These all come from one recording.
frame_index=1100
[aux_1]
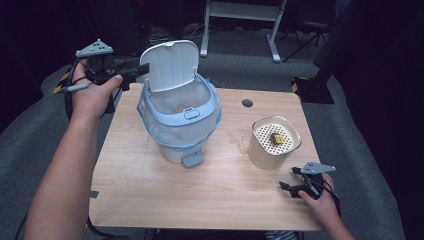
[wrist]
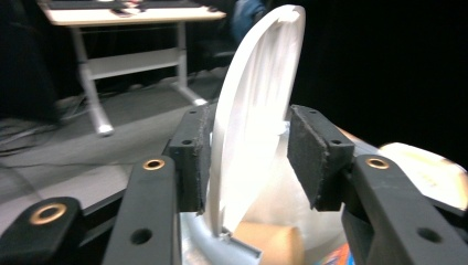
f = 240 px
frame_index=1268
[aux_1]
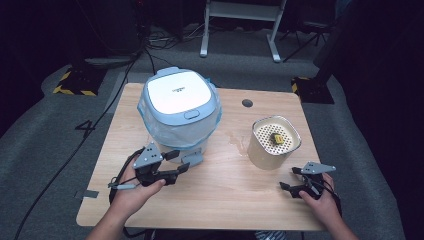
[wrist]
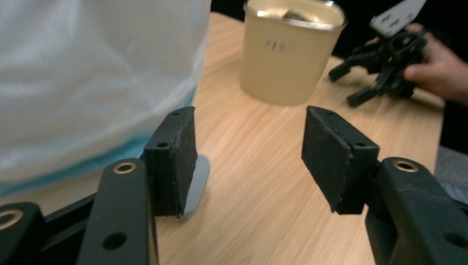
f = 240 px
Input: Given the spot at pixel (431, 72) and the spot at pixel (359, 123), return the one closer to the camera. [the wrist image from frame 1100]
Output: spot at pixel (431, 72)
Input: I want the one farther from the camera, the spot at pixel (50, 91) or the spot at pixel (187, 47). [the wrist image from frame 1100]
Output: spot at pixel (187, 47)
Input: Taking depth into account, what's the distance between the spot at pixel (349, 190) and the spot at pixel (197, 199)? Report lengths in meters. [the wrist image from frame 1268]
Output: 0.16
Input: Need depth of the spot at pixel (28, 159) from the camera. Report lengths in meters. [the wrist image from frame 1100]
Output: 1.39
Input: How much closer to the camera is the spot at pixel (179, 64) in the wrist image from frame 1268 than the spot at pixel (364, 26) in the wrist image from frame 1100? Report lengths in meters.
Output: 1.13
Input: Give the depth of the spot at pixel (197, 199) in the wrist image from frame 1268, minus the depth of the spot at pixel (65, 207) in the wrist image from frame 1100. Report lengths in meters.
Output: 0.16
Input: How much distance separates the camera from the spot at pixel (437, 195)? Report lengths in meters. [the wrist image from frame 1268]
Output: 0.06
